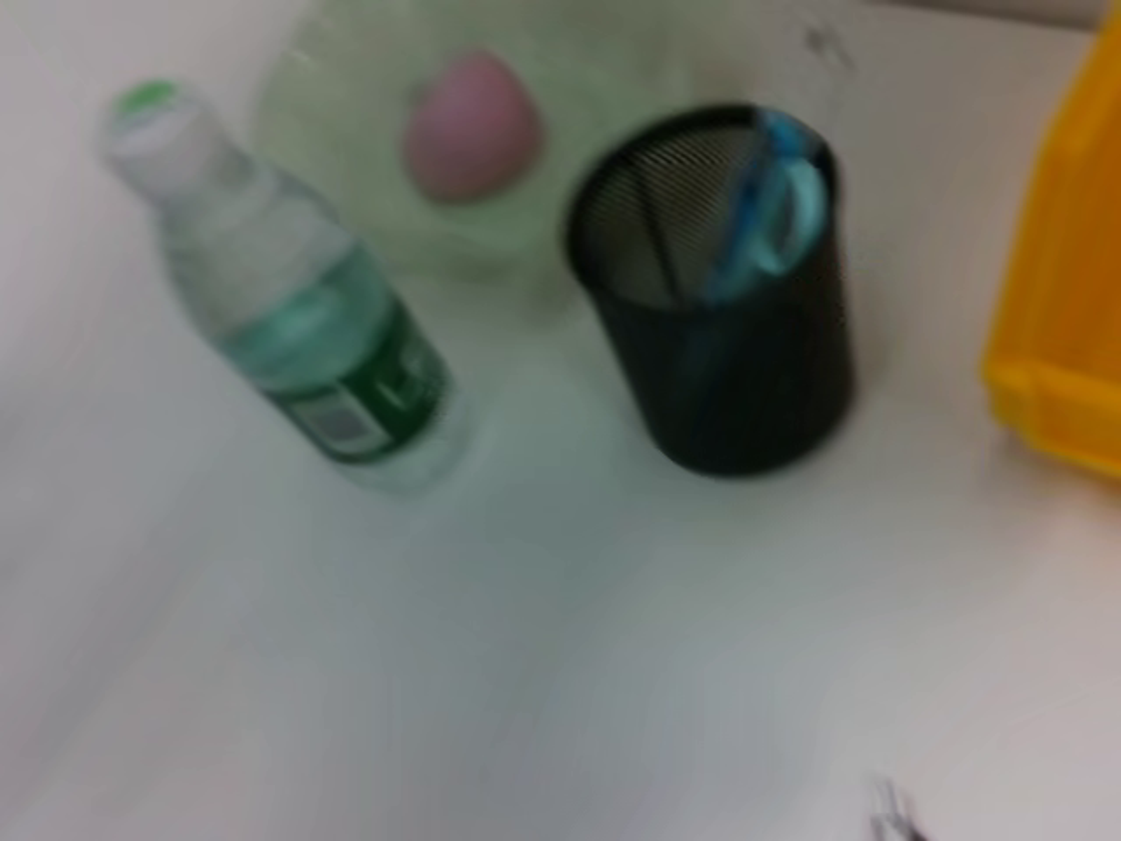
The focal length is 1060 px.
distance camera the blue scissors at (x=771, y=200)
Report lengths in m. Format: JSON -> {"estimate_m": 0.321}
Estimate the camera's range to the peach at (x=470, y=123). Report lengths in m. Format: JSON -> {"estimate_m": 0.456}
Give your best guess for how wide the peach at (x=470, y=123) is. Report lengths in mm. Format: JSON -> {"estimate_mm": 65}
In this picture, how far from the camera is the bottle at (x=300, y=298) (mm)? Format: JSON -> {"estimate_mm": 330}
